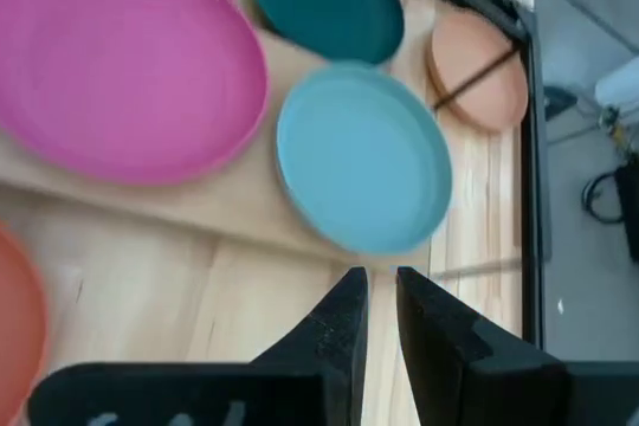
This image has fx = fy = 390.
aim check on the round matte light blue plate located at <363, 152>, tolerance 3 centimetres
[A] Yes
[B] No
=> A
